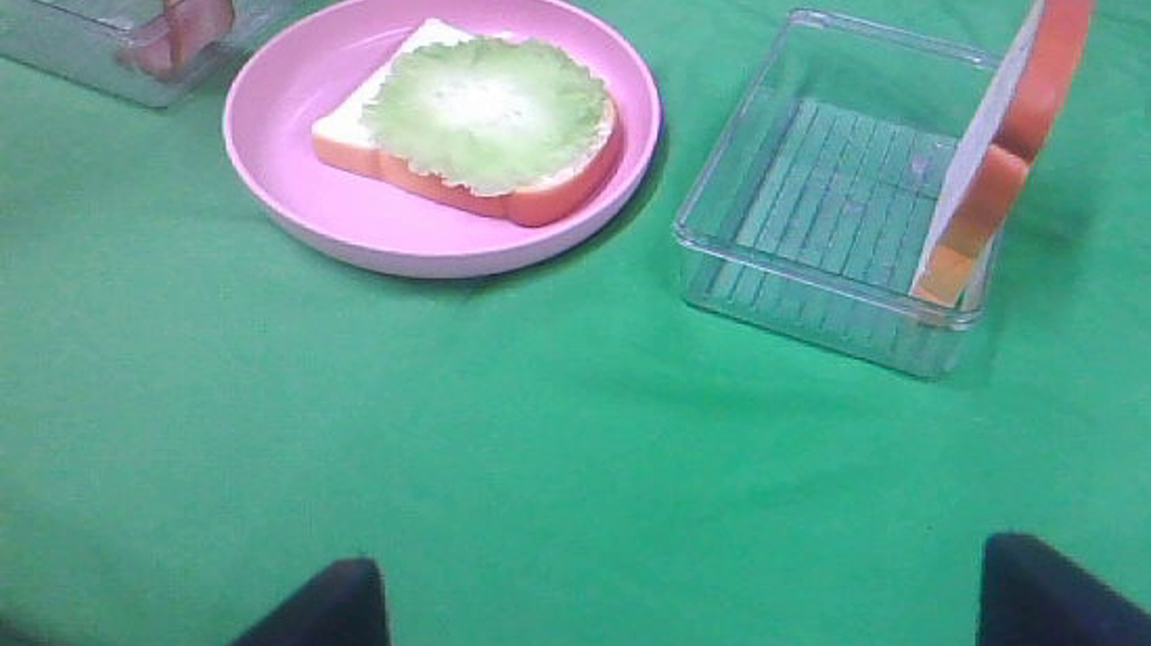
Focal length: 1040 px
If you stood in front of the camera looking at it, would the plate near x=365, y=222 be on your right?
A) yes
B) no
A
Which way does the plate near x=365, y=222 travel if it's shoved outward, away from the photo's middle, left or right?
A) left
B) right
A
